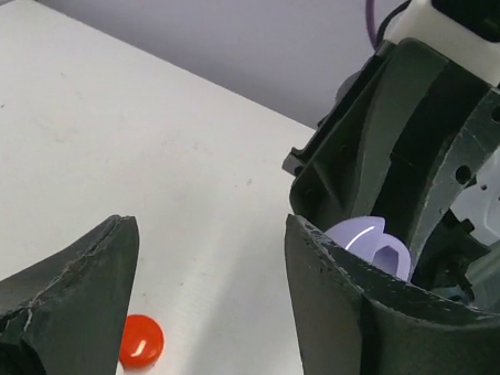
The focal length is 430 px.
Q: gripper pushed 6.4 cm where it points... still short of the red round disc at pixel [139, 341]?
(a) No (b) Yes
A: (a)
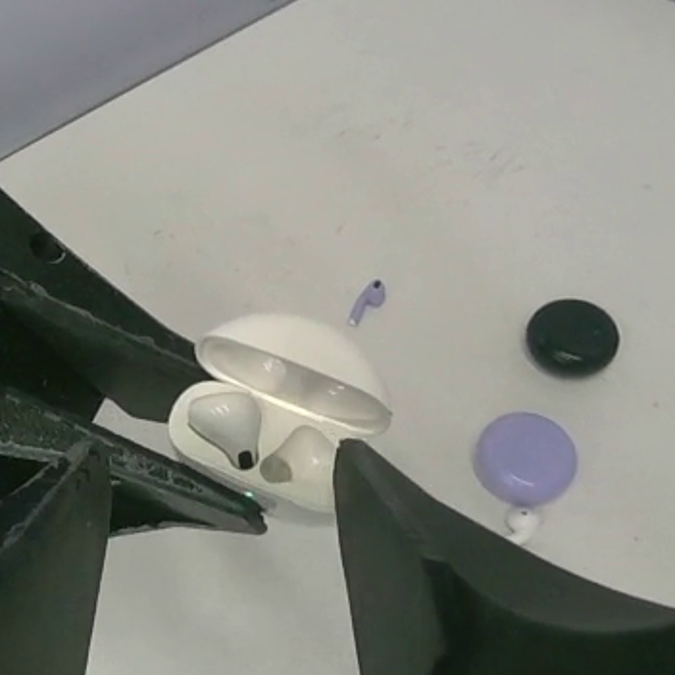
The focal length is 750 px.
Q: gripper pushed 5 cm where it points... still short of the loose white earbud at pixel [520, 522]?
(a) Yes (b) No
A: (a)
